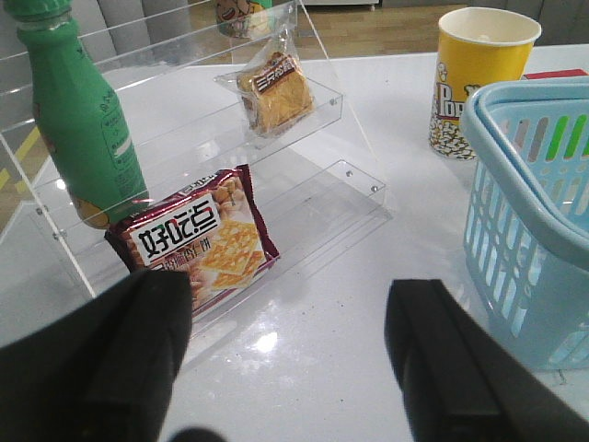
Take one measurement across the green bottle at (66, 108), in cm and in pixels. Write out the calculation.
Actual span ~ 6.2 cm
Edge pixels: (36, 122), (111, 88)
Apparent span = sqrt((111 - 36)**2 + (122 - 88)**2) = 82 px
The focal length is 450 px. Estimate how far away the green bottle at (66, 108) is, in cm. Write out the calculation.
Depth = focal length * actual span / apparent span = 450 * 6.2 / 82 = 34.0 cm
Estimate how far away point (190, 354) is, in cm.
43.0
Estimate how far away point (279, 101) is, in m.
0.502
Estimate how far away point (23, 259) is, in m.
0.531
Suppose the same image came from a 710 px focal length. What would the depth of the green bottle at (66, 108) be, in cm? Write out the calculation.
Depth = focal length * actual span / apparent span = 710 * 6.2 / 82 = 53.7 cm
